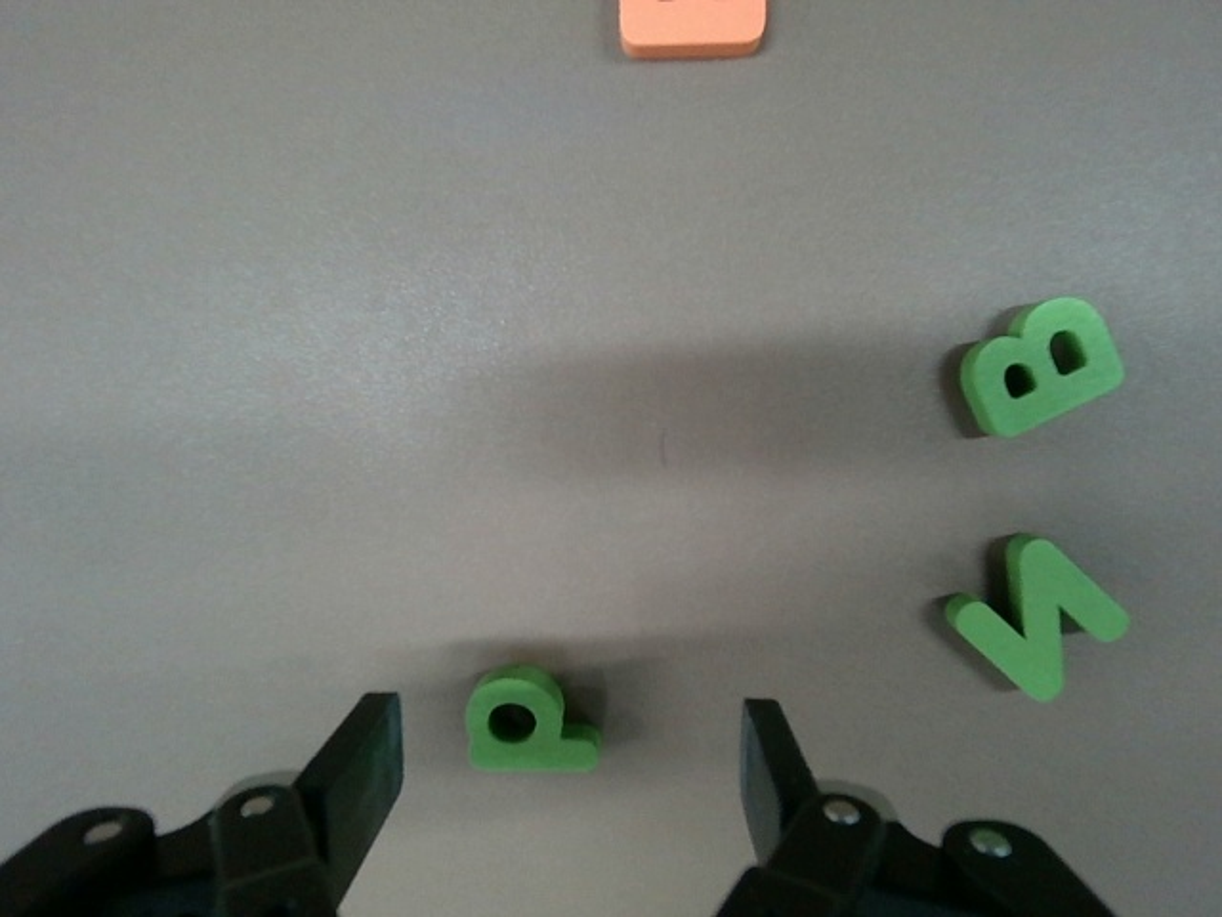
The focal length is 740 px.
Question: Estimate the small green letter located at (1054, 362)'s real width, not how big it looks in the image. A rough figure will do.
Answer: 33 millimeters

